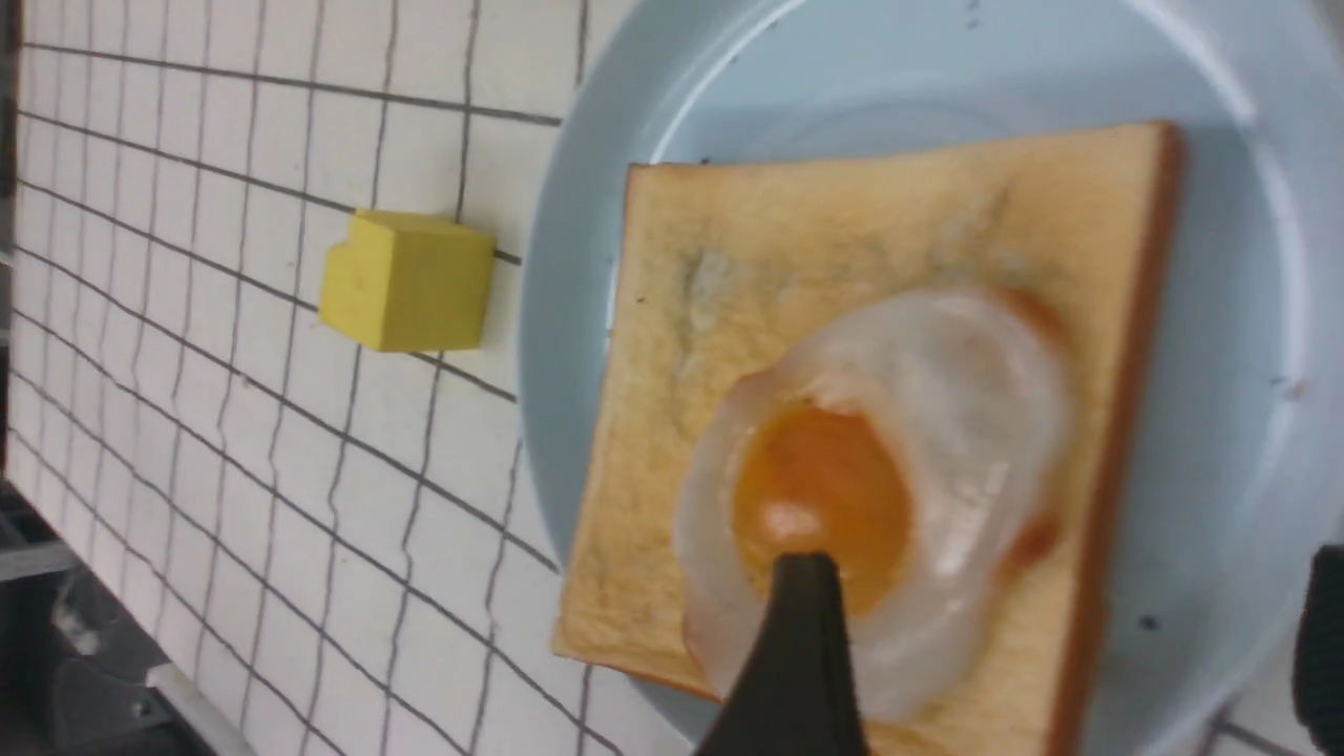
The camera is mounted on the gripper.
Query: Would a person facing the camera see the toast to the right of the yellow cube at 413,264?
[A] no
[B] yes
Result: A
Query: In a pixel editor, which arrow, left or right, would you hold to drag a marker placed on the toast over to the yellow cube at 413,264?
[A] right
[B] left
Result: B
